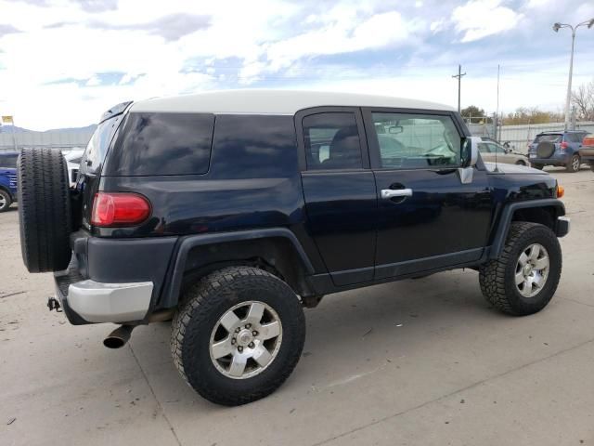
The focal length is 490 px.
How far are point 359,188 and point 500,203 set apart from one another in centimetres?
146

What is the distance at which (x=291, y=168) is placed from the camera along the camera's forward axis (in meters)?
3.09

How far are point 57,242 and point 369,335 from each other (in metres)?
2.47

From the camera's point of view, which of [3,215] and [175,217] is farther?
[3,215]

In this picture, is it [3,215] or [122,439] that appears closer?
[122,439]

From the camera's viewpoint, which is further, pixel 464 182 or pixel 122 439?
pixel 464 182

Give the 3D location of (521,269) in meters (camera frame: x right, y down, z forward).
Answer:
(1.92, 0.40, 4.18)

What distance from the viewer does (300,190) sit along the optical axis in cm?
308

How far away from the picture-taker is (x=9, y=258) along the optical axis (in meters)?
7.02

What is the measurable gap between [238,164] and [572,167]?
1890cm

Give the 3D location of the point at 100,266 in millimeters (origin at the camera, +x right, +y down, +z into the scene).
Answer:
(-1060, 233, 2627)

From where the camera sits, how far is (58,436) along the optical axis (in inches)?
108

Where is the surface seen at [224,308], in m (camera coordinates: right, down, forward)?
(-0.42, 0.50, 2.83)

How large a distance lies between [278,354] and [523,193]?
2575mm

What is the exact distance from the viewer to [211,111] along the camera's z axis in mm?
2920

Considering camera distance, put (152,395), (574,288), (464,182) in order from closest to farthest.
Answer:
(152,395) < (464,182) < (574,288)

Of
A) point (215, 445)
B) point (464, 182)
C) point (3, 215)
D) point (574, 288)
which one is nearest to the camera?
point (215, 445)

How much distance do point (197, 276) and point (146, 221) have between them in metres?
0.53

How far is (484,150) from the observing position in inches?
643

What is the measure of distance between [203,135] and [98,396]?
1.83 m

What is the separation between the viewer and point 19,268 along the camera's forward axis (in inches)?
252

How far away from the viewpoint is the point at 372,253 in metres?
3.43

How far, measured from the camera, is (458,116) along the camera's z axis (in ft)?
13.4
